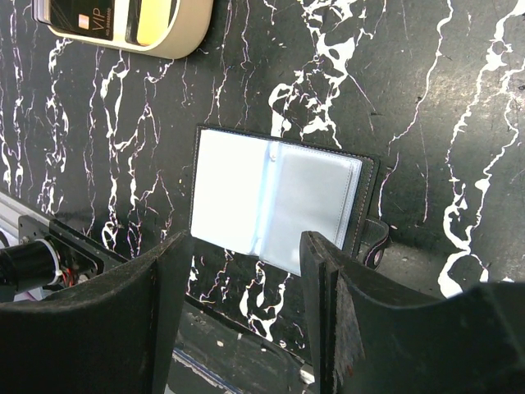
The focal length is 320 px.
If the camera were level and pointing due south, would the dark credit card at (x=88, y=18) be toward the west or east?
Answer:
East.
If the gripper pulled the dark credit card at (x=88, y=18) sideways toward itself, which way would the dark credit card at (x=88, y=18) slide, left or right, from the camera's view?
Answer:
Right.
